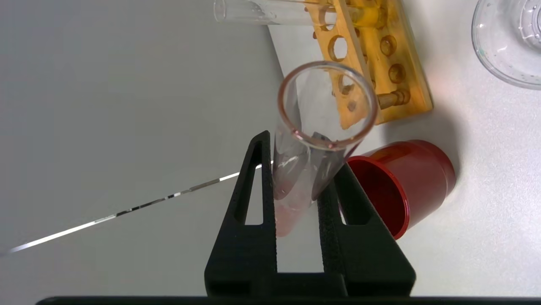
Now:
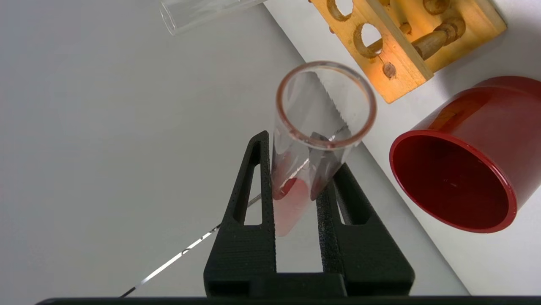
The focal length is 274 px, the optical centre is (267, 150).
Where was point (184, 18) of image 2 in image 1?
[232, 13]
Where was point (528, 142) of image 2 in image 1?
[425, 185]
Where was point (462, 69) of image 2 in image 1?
[400, 128]
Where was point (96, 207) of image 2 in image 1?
[51, 142]
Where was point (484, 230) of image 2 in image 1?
hidden
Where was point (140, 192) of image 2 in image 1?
[101, 143]
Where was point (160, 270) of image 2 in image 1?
[97, 222]
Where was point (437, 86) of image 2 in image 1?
[380, 134]
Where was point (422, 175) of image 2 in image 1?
hidden
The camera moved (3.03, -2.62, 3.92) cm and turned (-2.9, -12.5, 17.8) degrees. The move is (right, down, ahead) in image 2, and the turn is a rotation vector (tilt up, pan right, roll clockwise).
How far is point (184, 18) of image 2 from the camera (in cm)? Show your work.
Match in image 1: (232, 13)
Lens distortion: small
Without the rotation = (232, 13) rotated by (2.9, 12.5, -17.8) degrees = (248, 7)
Shift in x = 248 - 184 = 64 px
Pixels from centre = 248 - 267 = -19 px
Depth = (focal length * move right - pixels from centre * move ahead) / shift = (274 * 3.03 - (-19) * 3.92) / 64 = (830.22 - (-74.48)) / 64 = 904.7 / 64 = 14.1 cm
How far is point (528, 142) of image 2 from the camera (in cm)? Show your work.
Match in image 1: (425, 185)
Lens distortion: small
Without the rotation = (425, 185) rotated by (2.9, 12.5, -17.8) degrees = (518, 107)
Shift in y = 107 - 142 = -35 px
Pixels from centre = 107 - 150 = -43 px
Depth = (focal length * move down - pixels from centre * move ahead) / shift = (274 * (-2.62) - (-43) * 3.92) / (-35) = (-717.88 - (-168.56)) / (-35) = -549.32 / (-35) = 15.7 cm
